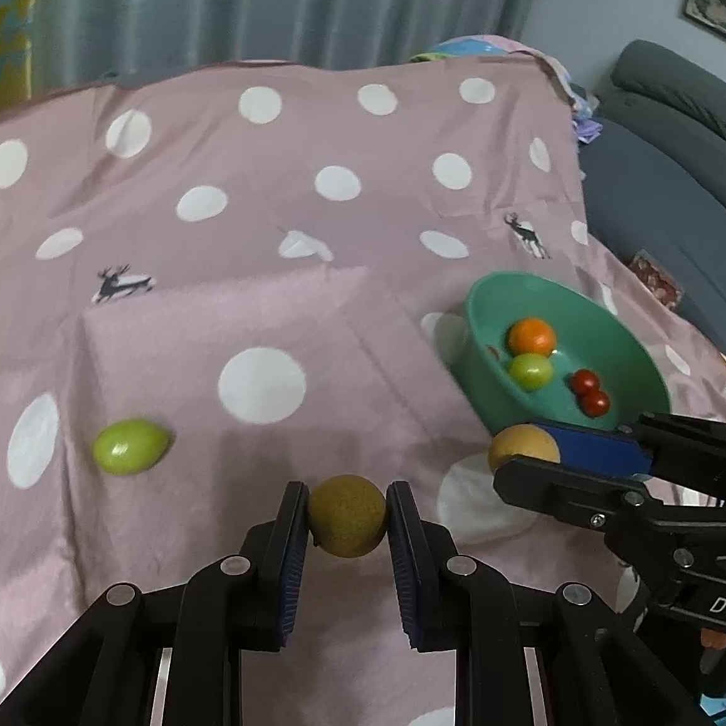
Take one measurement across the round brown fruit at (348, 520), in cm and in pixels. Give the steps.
True span ≈ 2.5 cm
Opposite edges: (345, 474), (351, 559)
Apparent span = √((351 − 345)² + (559 − 474)²) = 85 px
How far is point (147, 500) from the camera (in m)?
0.22
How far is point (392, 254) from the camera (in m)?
0.44
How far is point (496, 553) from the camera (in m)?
0.20
